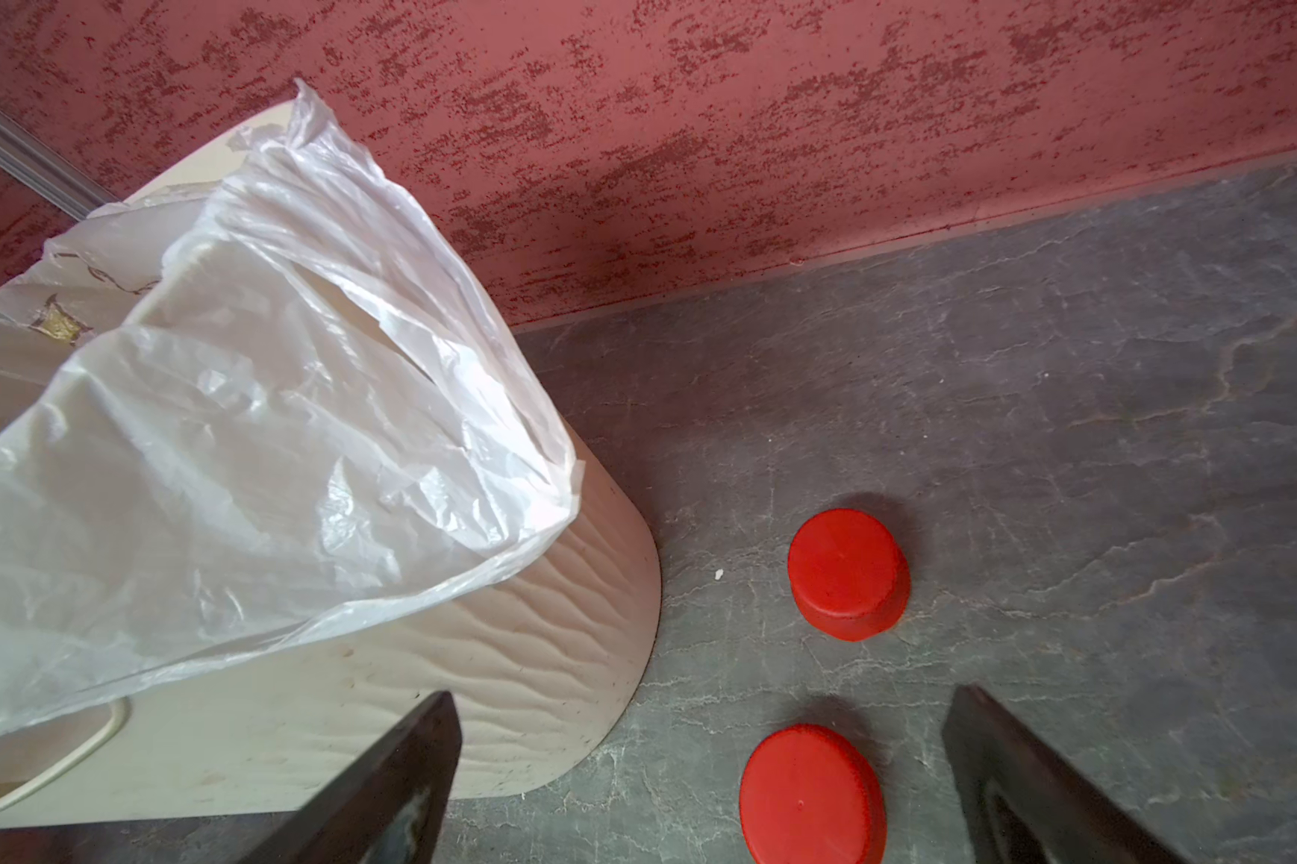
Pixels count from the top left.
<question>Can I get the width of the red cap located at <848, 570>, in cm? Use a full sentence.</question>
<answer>To grasp the red cap located at <848, 570>, the gripper must open about 6.5 centimetres.</answer>
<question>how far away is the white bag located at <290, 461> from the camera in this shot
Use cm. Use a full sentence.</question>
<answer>From where the picture was taken, the white bag located at <290, 461> is about 12.9 centimetres away.</answer>
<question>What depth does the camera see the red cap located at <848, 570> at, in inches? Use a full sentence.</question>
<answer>The red cap located at <848, 570> appears at a camera distance of 11.4 inches.</answer>
